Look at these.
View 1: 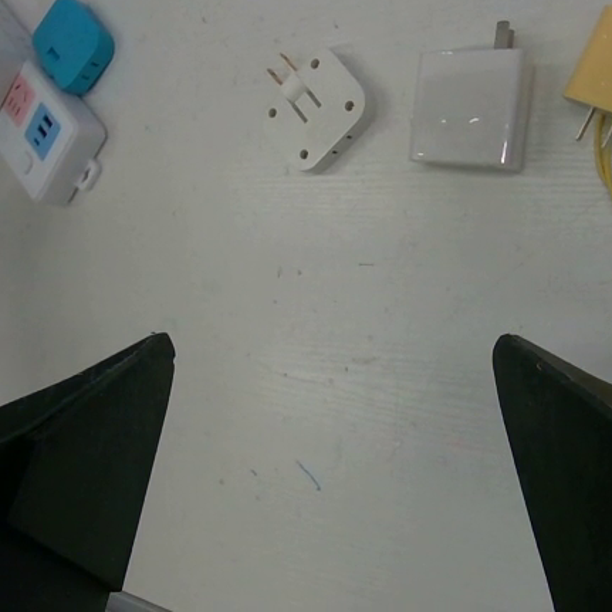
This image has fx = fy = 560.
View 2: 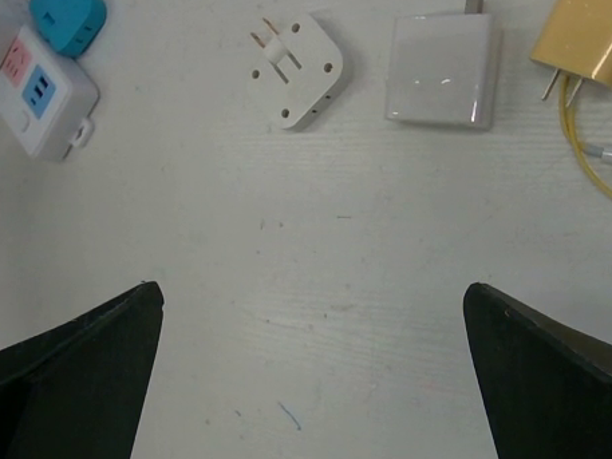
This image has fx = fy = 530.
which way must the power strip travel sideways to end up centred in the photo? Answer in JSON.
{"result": "right"}
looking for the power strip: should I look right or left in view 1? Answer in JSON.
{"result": "left"}
